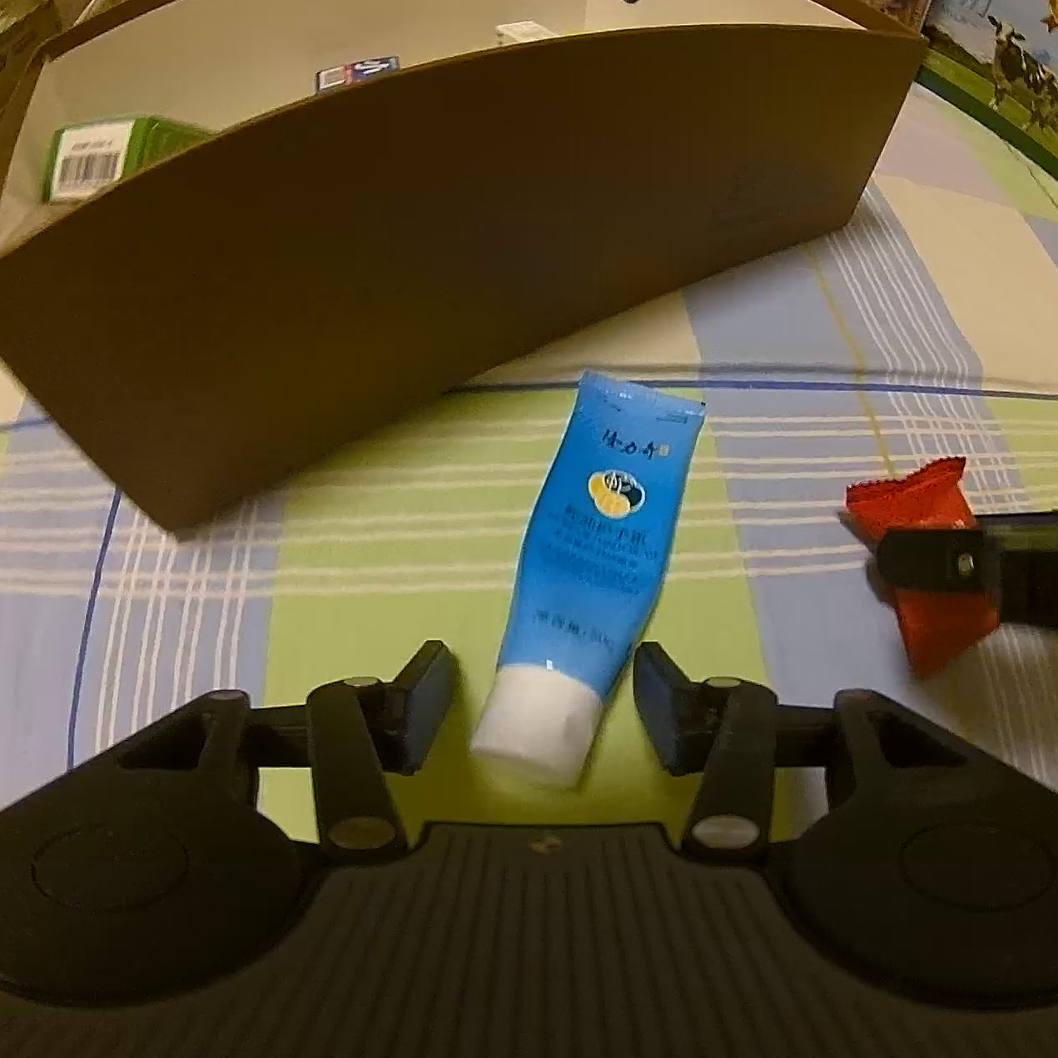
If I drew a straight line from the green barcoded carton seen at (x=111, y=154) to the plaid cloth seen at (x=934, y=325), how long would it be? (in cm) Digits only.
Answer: 34.2
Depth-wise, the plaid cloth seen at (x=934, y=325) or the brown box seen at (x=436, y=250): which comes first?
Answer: brown box
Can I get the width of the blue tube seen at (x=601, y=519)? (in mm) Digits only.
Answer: 39
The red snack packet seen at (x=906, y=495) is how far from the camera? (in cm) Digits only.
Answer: 17.3
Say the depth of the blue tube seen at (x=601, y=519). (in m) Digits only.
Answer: 0.167
